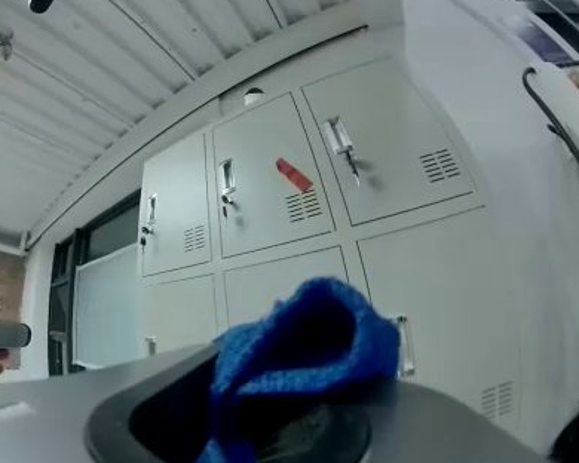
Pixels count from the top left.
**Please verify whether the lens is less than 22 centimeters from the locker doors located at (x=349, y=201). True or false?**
False.

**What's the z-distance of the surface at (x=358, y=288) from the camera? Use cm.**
40.4 centimeters.

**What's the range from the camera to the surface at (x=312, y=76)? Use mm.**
575 millimeters.

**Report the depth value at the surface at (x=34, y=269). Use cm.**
202.5 centimeters.

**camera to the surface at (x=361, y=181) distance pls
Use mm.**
455 millimeters.

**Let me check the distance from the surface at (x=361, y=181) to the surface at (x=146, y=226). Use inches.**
24.2 inches.

